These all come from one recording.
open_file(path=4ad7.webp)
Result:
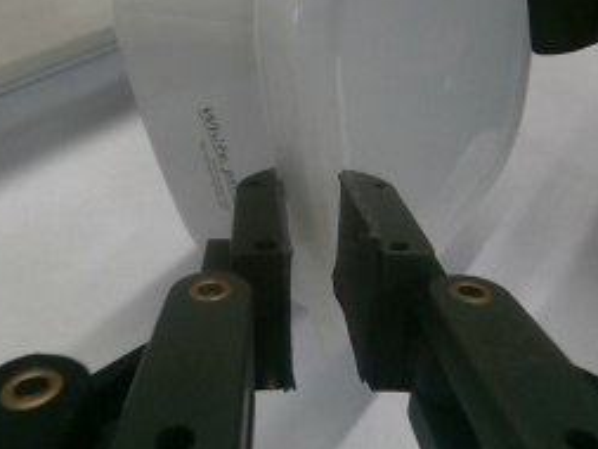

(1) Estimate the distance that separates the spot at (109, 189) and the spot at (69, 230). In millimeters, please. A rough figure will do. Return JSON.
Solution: {"estimate_mm": 25}
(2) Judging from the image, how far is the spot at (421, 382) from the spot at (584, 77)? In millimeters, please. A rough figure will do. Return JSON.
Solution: {"estimate_mm": 358}
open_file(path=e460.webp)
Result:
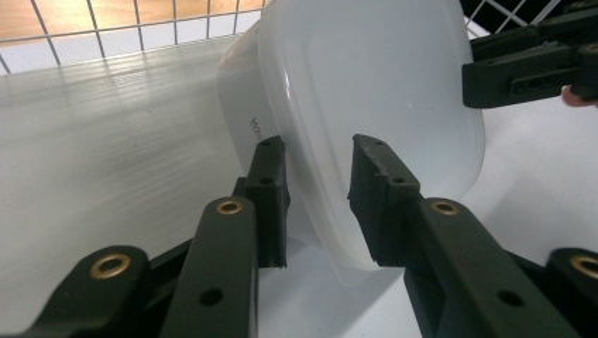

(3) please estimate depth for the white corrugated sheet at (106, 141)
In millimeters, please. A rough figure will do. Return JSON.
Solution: {"estimate_mm": 169}
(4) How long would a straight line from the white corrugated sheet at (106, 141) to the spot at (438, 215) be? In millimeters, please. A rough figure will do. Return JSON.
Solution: {"estimate_mm": 172}
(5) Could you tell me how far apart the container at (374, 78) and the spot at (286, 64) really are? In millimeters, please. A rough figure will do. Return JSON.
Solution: {"estimate_mm": 49}
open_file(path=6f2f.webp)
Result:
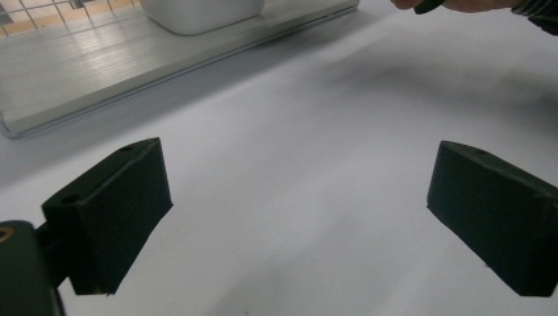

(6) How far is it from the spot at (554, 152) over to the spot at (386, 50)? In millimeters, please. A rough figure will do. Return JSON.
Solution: {"estimate_mm": 173}
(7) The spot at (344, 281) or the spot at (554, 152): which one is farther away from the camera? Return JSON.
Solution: {"estimate": "spot at (554, 152)"}
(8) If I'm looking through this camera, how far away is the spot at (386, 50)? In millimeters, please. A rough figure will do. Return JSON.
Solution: {"estimate_mm": 309}
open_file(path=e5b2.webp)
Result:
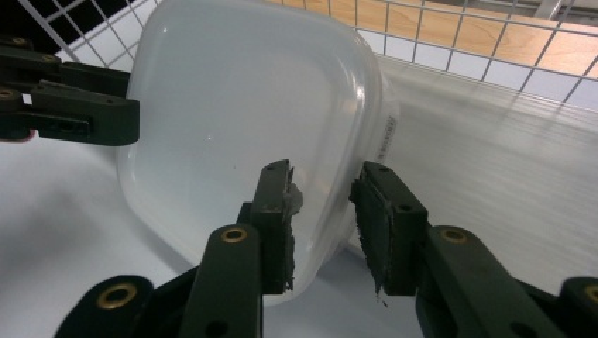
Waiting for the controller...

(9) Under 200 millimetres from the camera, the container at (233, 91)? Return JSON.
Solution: {"estimate": true}
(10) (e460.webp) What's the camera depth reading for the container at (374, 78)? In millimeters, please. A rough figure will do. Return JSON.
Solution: {"estimate_mm": 137}
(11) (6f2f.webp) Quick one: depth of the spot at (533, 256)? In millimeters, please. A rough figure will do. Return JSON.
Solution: {"estimate_mm": 64}
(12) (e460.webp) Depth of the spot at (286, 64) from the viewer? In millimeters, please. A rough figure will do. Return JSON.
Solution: {"estimate_mm": 107}
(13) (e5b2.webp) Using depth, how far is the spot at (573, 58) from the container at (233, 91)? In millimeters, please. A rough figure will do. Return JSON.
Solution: {"estimate_mm": 279}
